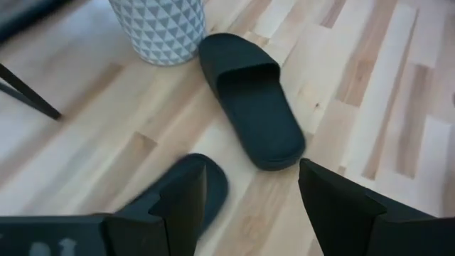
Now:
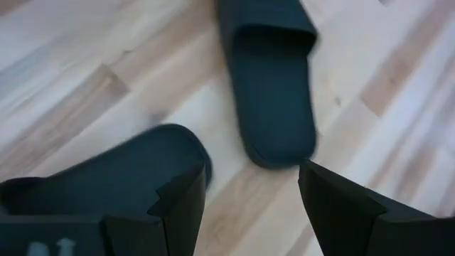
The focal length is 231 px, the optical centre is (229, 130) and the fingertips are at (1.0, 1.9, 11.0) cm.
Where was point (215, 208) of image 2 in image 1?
[240, 212]
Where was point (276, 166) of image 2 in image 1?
[281, 165]
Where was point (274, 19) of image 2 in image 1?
[241, 63]
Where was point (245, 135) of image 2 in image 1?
[249, 151]
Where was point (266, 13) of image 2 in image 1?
[234, 61]
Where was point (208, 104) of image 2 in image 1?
[215, 137]
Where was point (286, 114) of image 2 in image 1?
[274, 125]
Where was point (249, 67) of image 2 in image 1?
[236, 101]
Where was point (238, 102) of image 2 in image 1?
[236, 129]
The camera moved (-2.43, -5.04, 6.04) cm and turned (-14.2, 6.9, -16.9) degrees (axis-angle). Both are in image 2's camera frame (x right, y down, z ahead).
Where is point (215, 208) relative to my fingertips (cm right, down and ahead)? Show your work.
In image 1: (240, 212)
Lens distortion: small
Corrected for the turn = (240, 212) rotated by (14.2, -6.9, 16.9) degrees = (198, 148)
Shift in y = 148 - 208 = -60 px
Pixels from centre = 148 - 130 = 18 px
Depth = (focal length * move down - pixels from centre * move ahead) / shift = (231 * (-5.04) - 18 * 6.04) / (-60) = (-1164.24 - 108.72) / (-60) = -1272.96 / (-60) = 21.2 cm
Right of the camera = (x - centre x) * depth / focal length = (215 - 229) * 21.2 / 231 = -1.3 cm
Down from the camera = (y - centre y) * depth / focal length = (208 - 130) * 21.2 / 231 = 7.2 cm
From the fingertips = (right, down, depth) - fingertips = (-1.3, 7.2, 21.2) - (1.0, 1.9, 11.0) = (-2.3, 5.3, 10.2) cm
Between the fingers? no
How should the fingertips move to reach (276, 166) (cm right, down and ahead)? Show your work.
In image 1: (281, 165)
Lens distortion: small
Corrected for the turn = (281, 165) rotated by (14.2, -6.9, 16.9) degrees = (248, 117)
Shift in y = 117 - 166 = -49 px
Pixels from centre = 117 - 130 = -13 px
Depth = (focal length * move down - pixels from centre * move ahead) / shift = (231 * (-5.04) - (-13) * 6.04) / (-49) = (-1164.24 - (-78.52)) / (-49) = -1085.72 / (-49) = 22.2 cm
Right of the camera = (x - centre x) * depth / focal length = (276 - 229) * 22.2 / 231 = 4.5 cm
Down from the camera = (y - centre y) * depth / focal length = (166 - 130) * 22.2 / 231 = 3.5 cm
From the fingertips = (right, down, depth) - fingertips = (4.5, 3.5, 22.2) - (1.0, 1.9, 11.0) = (3.5, 1.6, 11.2) cm
Between the fingers? no
